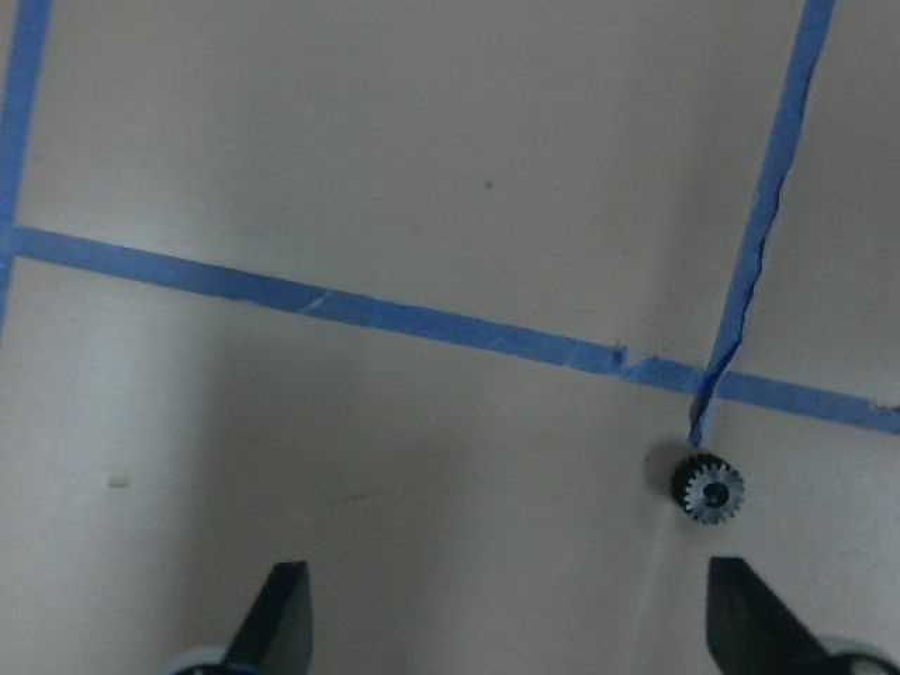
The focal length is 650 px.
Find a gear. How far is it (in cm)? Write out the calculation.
Pixel: (708, 485)
Edges: (683, 463), (733, 513)
Size in pixels = √((733 − 683)² + (513 − 463)²) = 71 px
Physical size ≈ 2.3 cm
Distance from the camera = focal length × physical size / size in pixels = 650 × 2.3 / 71 = 21.1 cm
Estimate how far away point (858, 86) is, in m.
0.216
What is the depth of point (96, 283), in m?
0.212
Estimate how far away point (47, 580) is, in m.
0.222
